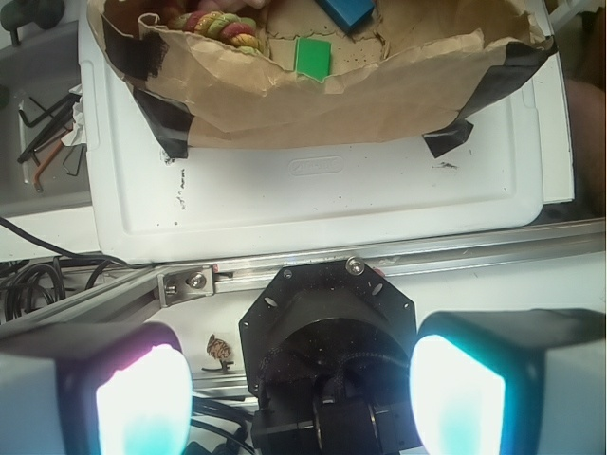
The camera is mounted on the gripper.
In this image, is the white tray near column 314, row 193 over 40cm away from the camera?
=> No.
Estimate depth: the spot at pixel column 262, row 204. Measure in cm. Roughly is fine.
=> 28cm.
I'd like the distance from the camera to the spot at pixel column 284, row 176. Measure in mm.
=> 276mm.
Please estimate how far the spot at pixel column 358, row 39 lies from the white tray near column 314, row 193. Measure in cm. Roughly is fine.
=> 15cm.
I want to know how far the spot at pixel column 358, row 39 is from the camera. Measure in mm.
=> 275mm.
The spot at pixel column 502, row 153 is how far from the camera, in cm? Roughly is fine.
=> 28cm.
